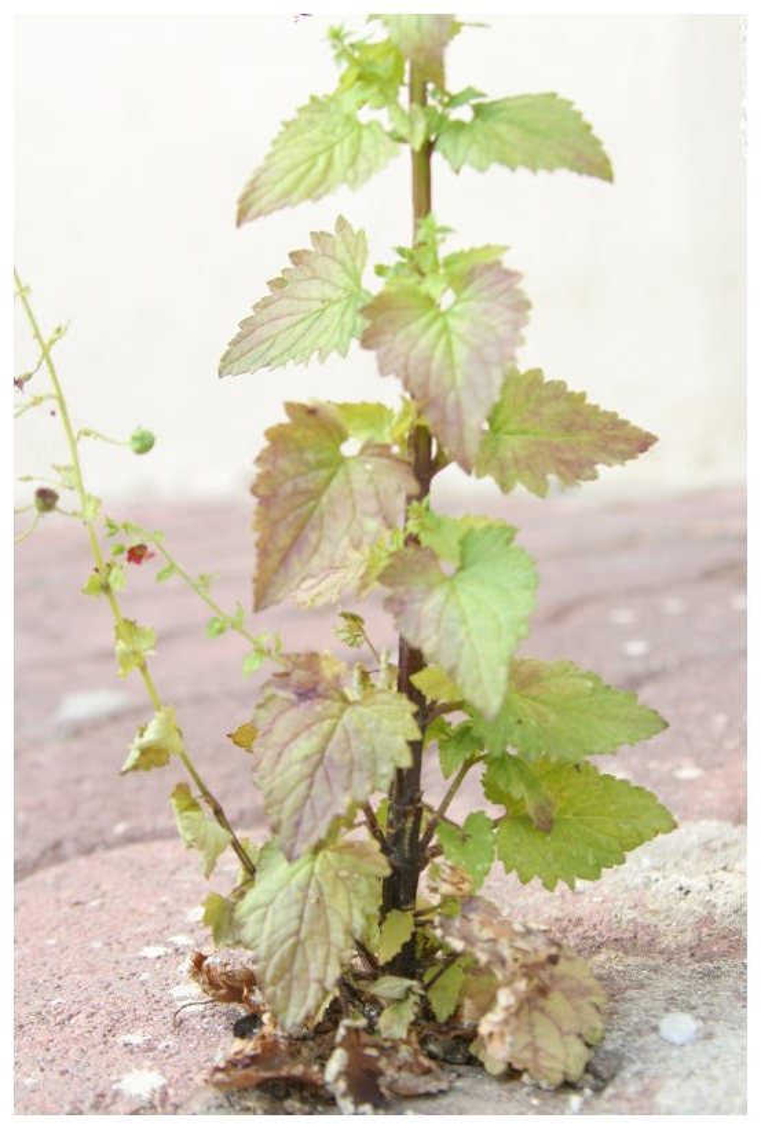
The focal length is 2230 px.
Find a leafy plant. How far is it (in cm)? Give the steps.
Location: (454, 610)
Edge pixels: (397, 15), (405, 1089)
Span in the image = sqrt((405 - 397)^2 + (1089 - 15)^2) = 1074 px
Actual span: about 29.3 cm
Depth = focal length * actual span / span in the image = 2230 * 29.3 / 1074 = 60.8 cm
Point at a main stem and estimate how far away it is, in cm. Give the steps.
Location: (410, 656)
Edge pixels: (403, 972), (417, 70)
Span in the image = sqrt((417 - 403)^2 + (972 - 70)^2) = 902 px
Actual span: about 25.6 cm
Depth = focal length * actual span / span in the image = 2230 * 25.6 / 902 = 63.3 cm
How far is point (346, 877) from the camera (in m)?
0.606
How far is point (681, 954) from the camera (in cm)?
70.1
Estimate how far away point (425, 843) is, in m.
0.636
